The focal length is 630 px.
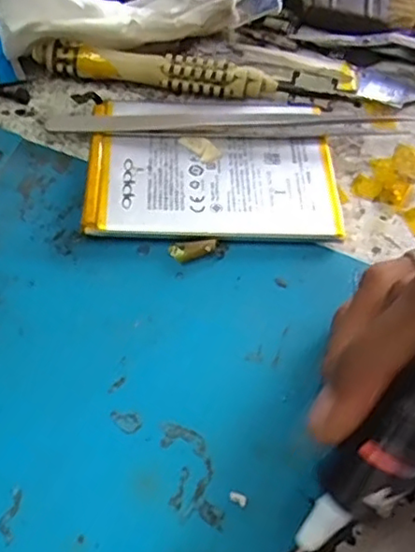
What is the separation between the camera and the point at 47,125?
23.1 cm

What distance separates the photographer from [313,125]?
23.1cm

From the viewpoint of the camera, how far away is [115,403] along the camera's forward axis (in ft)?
0.58

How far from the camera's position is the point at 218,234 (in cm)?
20.6

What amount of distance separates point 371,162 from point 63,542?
166mm

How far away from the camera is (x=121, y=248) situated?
0.20 m

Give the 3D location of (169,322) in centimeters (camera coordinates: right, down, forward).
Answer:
(-1.2, 1.4, 19.2)

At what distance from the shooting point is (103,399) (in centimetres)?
17.8

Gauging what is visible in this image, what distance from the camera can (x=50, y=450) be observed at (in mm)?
169

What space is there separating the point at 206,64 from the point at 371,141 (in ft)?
0.23

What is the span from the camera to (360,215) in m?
0.22

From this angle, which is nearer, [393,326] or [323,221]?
[393,326]

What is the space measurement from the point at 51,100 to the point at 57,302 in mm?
91

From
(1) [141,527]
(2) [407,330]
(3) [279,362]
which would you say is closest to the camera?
(2) [407,330]

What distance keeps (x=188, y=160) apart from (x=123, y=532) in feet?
0.41

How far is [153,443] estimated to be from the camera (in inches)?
6.82

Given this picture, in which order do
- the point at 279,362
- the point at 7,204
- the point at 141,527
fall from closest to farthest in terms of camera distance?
the point at 141,527
the point at 279,362
the point at 7,204

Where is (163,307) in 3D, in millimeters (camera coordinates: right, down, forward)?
(-14, 10, 194)

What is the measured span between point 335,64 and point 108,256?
0.421 feet

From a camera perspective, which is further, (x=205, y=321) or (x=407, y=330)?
(x=205, y=321)

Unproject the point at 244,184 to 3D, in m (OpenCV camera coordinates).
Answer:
(0.013, -0.032, 0.217)

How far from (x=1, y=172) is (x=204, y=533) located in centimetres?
13.6

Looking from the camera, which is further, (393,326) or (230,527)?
(230,527)
